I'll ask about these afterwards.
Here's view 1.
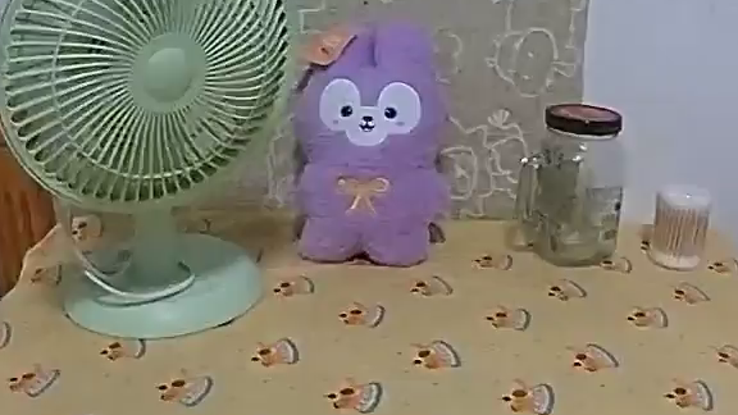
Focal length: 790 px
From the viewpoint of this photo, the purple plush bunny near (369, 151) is 695 mm away.
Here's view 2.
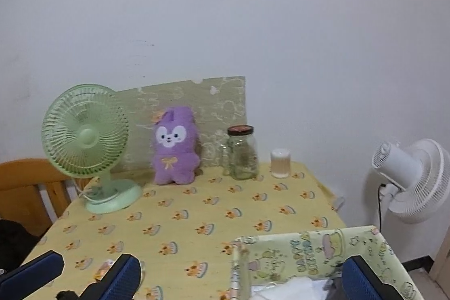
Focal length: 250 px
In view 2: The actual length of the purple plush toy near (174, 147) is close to 228 mm.
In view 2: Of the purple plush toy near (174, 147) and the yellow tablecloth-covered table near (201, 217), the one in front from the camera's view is the yellow tablecloth-covered table.
